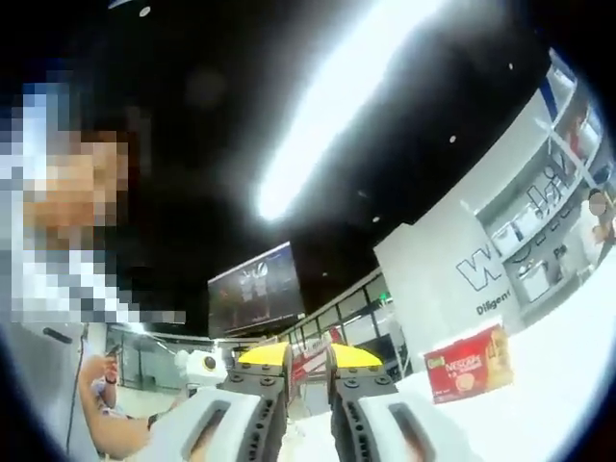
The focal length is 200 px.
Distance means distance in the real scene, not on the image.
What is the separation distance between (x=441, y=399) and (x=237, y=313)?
0.91m

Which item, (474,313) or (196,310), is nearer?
(474,313)

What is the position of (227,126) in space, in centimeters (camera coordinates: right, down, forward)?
(-70.7, -106.5, 143.1)

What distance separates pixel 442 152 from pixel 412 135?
0.54m

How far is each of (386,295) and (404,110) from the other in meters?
3.24

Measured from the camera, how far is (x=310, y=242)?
2.92 metres

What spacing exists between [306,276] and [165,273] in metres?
2.54

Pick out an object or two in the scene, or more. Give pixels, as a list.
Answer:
- red box (469, 363)

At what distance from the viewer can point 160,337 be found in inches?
150.49

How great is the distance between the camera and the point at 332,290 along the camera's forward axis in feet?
14.20

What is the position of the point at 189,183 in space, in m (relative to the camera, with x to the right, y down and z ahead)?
(-1.251, -0.688, 1.779)

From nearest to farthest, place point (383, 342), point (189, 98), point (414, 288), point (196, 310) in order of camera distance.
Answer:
point (189, 98), point (414, 288), point (383, 342), point (196, 310)

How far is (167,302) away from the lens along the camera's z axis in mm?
3472

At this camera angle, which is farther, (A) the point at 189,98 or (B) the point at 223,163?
(B) the point at 223,163

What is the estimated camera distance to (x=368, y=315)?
4045mm

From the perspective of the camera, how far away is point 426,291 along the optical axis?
93.66 inches

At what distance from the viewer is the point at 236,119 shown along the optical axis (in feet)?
4.58

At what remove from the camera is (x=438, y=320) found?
6.993 feet
